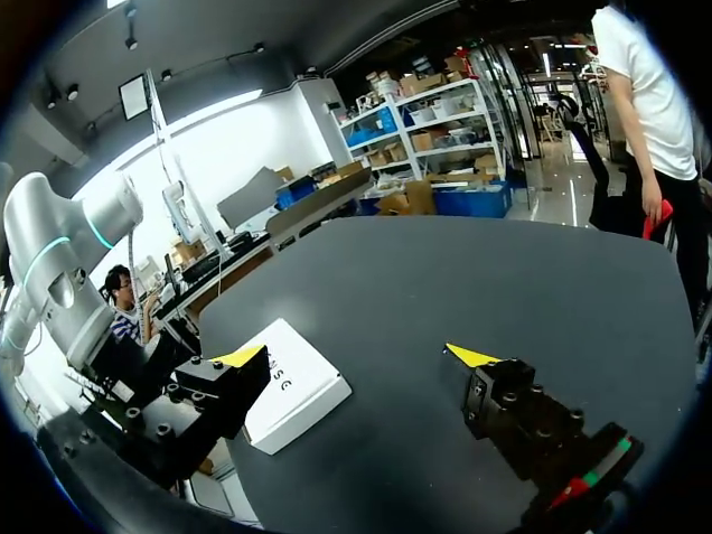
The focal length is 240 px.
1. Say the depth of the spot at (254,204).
Roughly 292 centimetres.
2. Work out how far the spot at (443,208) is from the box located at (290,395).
Roughly 253 centimetres.
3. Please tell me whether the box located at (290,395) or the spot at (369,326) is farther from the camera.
The spot at (369,326).
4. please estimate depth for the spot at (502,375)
Roughly 6 centimetres.
